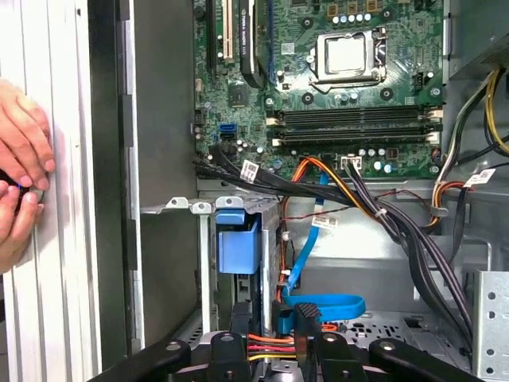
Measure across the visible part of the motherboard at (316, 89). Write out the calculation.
Actual span ≈ 24.5 cm
Edge pixels: (195, 89), (442, 89)
Apparent span = 442 - 195 = 247 px
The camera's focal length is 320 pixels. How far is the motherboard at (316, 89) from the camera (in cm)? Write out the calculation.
Depth = focal length · actual span / apparent span = 320 · 24.5 / 247 = 31.7 cm
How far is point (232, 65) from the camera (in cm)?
33.2
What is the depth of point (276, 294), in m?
0.25
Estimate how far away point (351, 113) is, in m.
0.30
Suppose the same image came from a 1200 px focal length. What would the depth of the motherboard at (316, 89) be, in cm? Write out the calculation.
Depth = focal length · actual span / apparent span = 1200 · 24.5 / 247 = 119.0 cm
